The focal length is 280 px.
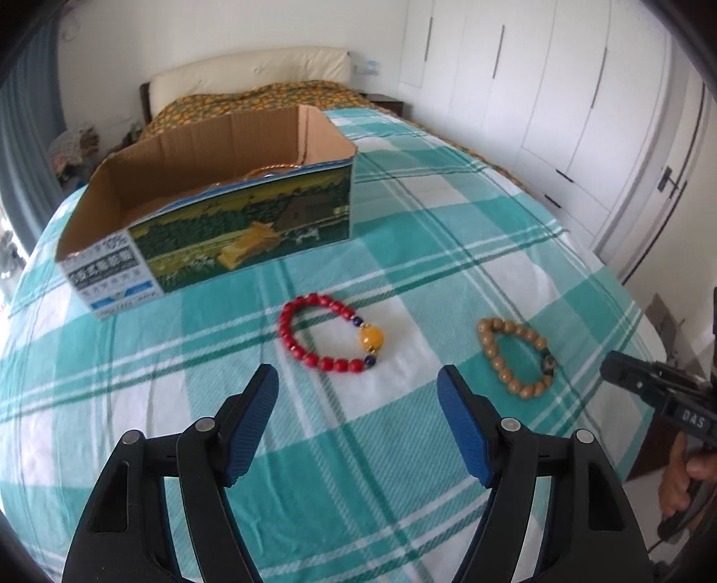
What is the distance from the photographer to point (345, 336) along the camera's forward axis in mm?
199

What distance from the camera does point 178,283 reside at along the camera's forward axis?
0.682ft

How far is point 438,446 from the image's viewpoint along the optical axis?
0.493 ft

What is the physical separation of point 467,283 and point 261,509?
9.50 inches

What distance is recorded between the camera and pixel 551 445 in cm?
6.3

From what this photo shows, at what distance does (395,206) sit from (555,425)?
277 mm

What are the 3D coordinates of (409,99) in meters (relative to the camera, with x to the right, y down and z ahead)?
(0.538, -1.994, 2.236)

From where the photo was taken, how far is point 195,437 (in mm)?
65

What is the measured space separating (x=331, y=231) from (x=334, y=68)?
240.9 centimetres

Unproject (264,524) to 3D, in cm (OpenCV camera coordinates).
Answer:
(-5.2, 13.0, 11.2)

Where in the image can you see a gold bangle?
(268,168)

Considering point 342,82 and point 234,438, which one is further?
point 342,82

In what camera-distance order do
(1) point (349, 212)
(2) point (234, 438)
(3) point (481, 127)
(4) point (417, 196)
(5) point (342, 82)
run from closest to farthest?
(2) point (234, 438), (1) point (349, 212), (4) point (417, 196), (3) point (481, 127), (5) point (342, 82)

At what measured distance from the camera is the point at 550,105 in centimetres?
111.9

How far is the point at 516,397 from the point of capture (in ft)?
0.563

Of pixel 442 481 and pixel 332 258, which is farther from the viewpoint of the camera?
pixel 332 258

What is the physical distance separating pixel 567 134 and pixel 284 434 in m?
2.017

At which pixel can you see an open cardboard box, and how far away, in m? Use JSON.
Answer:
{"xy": [215, 224], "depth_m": 0.187}

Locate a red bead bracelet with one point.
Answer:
(330,333)

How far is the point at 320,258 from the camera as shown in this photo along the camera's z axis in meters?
0.248

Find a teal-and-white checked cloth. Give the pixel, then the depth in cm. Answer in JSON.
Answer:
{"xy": [403, 251], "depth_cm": 26.1}
